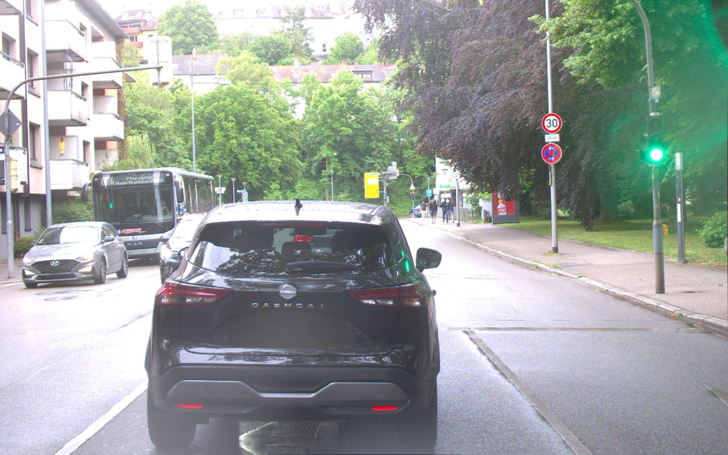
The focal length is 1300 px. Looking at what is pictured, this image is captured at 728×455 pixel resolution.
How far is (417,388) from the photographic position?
741 cm

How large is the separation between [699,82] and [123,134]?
123ft

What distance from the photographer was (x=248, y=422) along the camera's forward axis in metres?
7.44

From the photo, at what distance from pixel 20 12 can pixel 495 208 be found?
137ft

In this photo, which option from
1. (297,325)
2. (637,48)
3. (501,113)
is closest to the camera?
(297,325)

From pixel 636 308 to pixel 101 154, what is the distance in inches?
1828

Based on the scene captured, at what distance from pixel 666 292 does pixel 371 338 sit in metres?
16.2

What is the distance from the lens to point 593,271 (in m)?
29.2

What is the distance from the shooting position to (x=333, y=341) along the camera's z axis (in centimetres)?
744

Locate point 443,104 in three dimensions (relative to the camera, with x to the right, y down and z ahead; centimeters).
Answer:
(366, -521, 5780)

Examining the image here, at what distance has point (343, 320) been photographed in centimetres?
748

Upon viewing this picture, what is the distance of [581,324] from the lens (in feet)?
58.9

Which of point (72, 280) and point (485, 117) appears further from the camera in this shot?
point (485, 117)

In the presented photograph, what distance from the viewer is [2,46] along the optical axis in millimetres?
42594

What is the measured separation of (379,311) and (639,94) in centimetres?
3646

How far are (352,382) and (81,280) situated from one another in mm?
22743

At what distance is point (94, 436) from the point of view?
883cm

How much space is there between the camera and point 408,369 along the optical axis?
295 inches

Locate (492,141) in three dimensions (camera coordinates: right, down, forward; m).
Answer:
(5.39, -3.32, 53.57)

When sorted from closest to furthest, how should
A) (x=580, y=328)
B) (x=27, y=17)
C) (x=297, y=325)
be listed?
(x=297, y=325) < (x=580, y=328) < (x=27, y=17)

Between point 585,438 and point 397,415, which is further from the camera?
point 585,438

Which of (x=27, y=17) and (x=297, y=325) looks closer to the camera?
(x=297, y=325)

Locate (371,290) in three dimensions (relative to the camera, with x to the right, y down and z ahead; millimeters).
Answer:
(59, 388, 7478)
